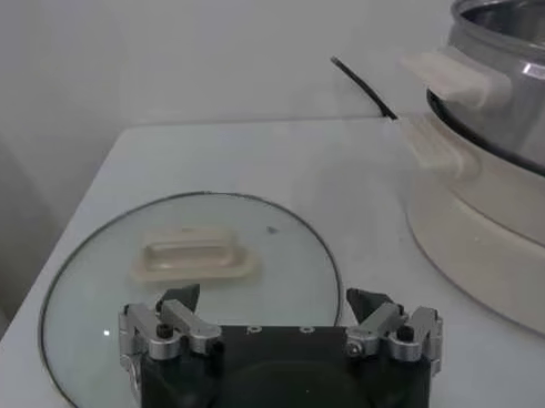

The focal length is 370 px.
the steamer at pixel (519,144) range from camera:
265 mm.
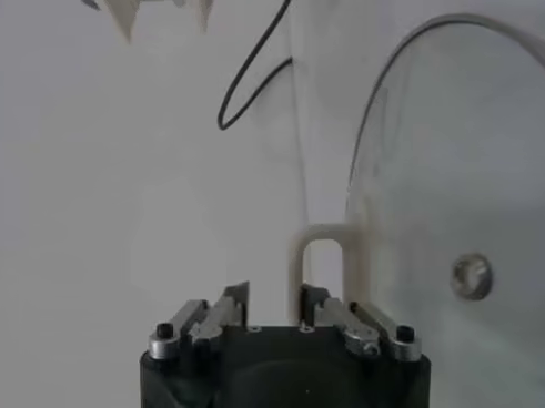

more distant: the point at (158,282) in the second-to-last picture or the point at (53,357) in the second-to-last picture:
The point at (158,282) in the second-to-last picture.
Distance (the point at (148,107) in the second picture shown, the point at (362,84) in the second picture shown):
352 mm.
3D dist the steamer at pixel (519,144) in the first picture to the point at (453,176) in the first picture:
51 mm.
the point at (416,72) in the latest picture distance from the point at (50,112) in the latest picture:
526 mm.
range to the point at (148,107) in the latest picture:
539 mm.
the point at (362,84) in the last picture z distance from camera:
308 mm.
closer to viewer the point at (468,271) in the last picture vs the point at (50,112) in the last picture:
The point at (468,271) in the last picture.
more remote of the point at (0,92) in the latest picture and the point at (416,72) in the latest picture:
The point at (0,92) in the latest picture.
